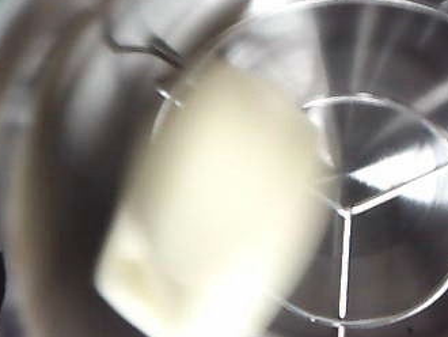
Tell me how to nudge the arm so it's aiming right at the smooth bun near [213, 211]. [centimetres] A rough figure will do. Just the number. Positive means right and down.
0, -1

